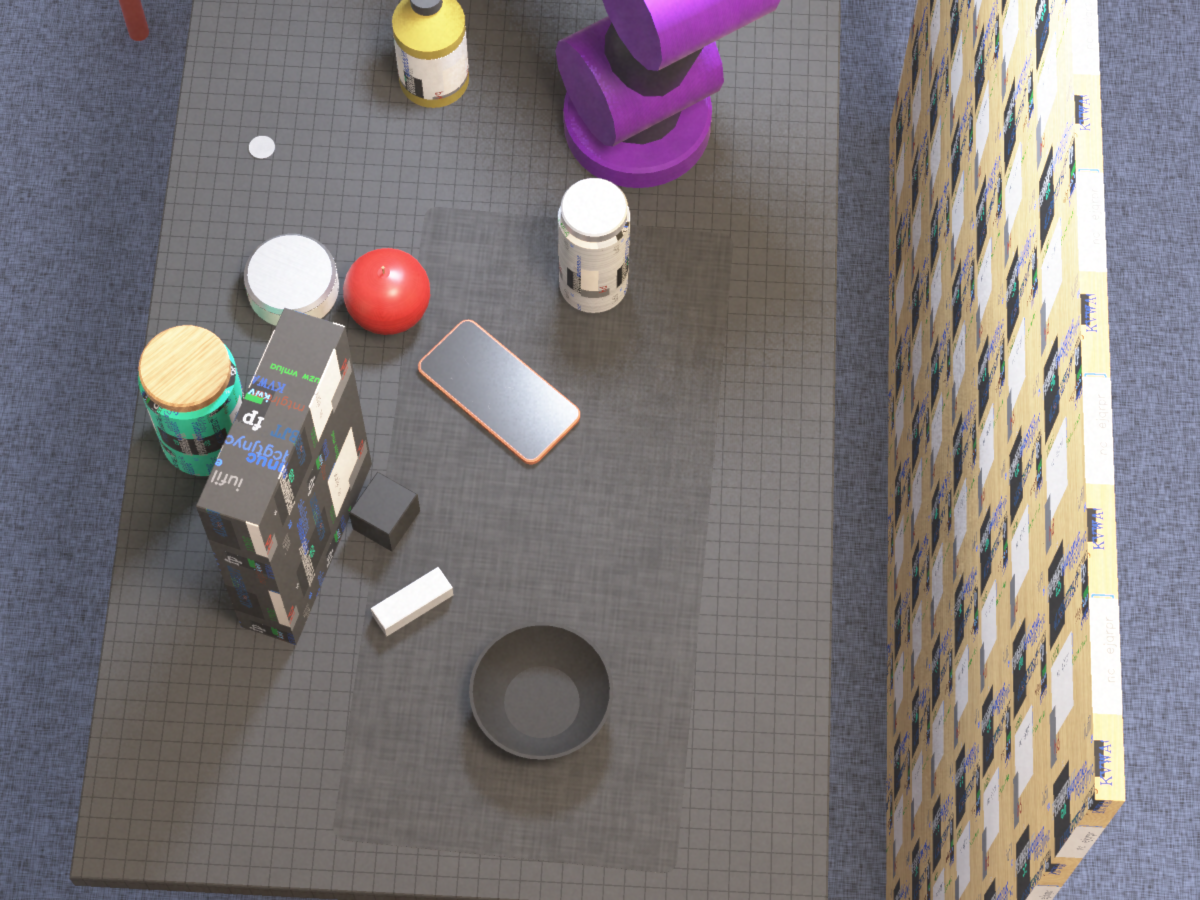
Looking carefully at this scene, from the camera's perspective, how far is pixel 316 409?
1967 millimetres

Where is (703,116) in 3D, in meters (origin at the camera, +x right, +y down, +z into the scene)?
(0.098, -0.316, 2.336)

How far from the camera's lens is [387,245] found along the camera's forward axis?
231.8 centimetres

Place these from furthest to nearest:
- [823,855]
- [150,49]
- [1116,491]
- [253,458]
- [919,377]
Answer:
[150,49] → [1116,491] → [919,377] → [823,855] → [253,458]

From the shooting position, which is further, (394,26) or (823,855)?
(394,26)

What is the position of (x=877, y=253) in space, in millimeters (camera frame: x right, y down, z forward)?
(368, -261, 3271)

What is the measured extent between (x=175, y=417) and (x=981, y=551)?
743 mm

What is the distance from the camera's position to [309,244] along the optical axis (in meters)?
2.278

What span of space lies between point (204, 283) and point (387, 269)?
19.3cm

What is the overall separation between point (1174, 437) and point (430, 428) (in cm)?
128.4

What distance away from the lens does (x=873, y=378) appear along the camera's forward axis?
3.197m

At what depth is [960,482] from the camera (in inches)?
96.10

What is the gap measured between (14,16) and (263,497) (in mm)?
1719

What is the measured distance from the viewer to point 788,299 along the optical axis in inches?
90.45

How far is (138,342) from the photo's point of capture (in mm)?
3210

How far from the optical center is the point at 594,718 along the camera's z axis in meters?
2.110

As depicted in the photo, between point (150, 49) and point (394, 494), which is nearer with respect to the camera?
point (394, 494)
